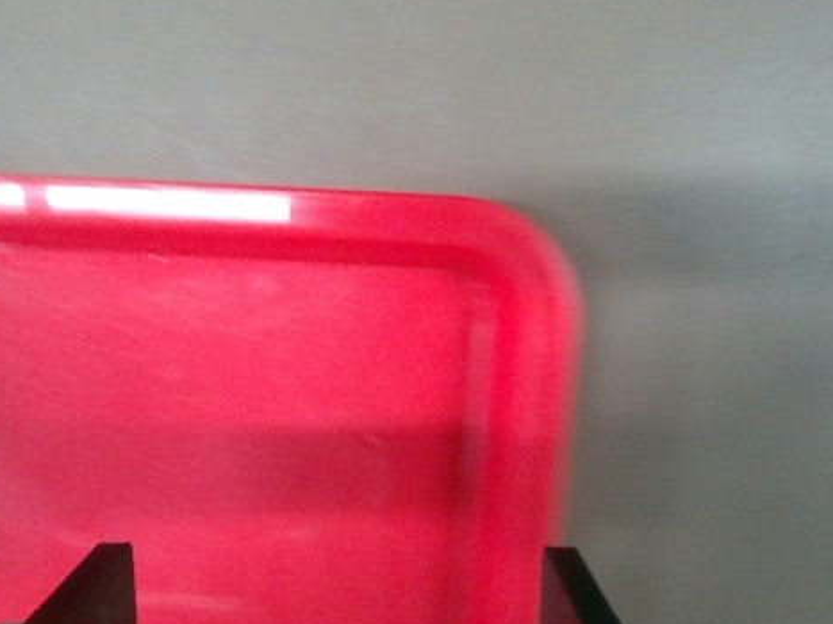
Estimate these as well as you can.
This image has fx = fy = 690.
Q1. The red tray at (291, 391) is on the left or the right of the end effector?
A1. left

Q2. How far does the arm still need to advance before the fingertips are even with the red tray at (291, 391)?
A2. 8.0 centimeters

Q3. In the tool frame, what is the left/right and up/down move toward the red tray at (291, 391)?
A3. left 2.1 centimeters, up 3.3 centimeters

